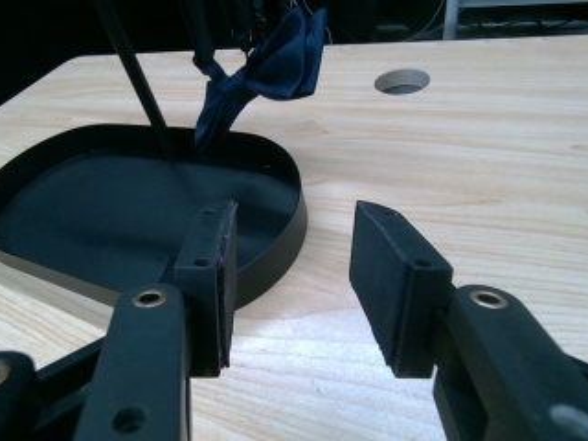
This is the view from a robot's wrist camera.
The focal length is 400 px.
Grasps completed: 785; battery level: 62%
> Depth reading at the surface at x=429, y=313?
It's about 7.7 cm away.
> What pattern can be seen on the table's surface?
The table's surface has a light wood-grain pattern.
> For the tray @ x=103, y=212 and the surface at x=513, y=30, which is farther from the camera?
It would be the surface at x=513, y=30.
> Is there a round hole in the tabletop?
Yes, there is a round hole in the tabletop.
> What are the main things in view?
Gripper fingers, black tray, navy bow tie, wooden table
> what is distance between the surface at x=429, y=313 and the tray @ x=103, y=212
Best guess: 30.4 cm.
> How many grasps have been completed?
785 grasps have been completed.
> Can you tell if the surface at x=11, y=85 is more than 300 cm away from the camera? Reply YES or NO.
NO
